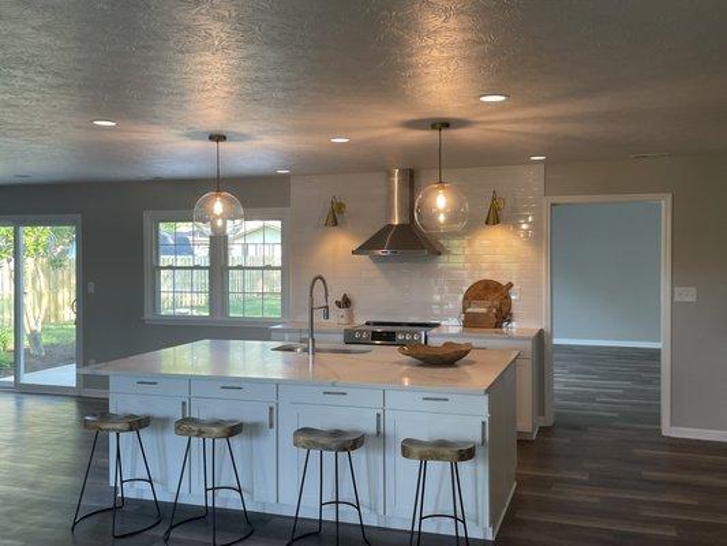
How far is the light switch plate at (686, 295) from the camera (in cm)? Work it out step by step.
Opposite edges: (672, 294), (697, 294)
True span ≈ 19.3 cm
Span in pixels = 697 - 672 = 25 px
Focal length ≈ 700 px
Depth = focal length × true span / span in pixels = 700 × 19.3 / 25 = 540.4 cm
